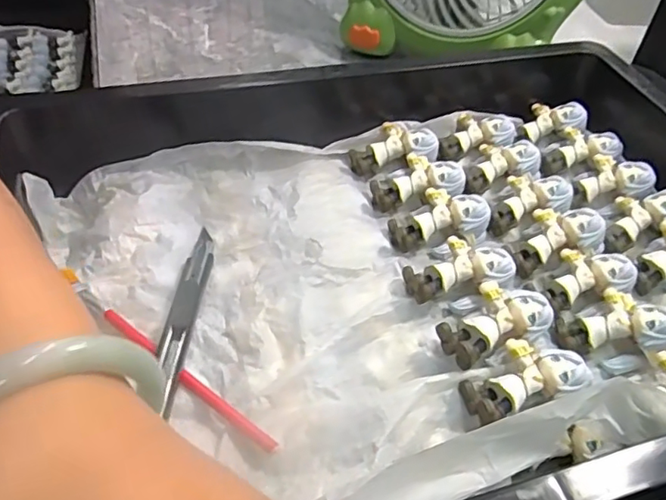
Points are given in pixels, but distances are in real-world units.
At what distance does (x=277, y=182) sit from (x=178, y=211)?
67 mm

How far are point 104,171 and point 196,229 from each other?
75mm

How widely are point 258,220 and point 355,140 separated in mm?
99

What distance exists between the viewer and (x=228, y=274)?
1.117 feet

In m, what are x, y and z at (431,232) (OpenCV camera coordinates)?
(0.062, -0.011, 0.354)

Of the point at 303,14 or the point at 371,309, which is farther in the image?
the point at 303,14

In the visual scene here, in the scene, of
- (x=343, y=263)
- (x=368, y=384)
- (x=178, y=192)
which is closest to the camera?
(x=368, y=384)

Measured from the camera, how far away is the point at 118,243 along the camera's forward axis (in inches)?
13.59

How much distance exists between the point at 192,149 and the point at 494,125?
217 mm

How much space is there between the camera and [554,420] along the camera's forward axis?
251mm

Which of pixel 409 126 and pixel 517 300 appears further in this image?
pixel 409 126

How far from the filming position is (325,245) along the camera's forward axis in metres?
0.343

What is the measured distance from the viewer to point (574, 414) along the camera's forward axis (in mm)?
256

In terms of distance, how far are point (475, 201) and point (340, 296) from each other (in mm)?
104

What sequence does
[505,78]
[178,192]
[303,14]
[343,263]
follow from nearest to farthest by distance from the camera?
[343,263], [178,192], [505,78], [303,14]

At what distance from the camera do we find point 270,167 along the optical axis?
1.311ft

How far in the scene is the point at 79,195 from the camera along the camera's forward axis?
0.381 m

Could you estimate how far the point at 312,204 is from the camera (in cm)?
36.5

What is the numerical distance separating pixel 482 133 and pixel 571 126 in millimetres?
71

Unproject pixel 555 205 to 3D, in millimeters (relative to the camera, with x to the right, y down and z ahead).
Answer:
(143, -29, 366)

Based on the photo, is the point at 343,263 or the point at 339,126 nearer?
the point at 343,263

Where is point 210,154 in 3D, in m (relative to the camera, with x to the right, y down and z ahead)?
(-0.084, -0.065, 0.388)

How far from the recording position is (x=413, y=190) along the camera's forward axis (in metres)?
0.378
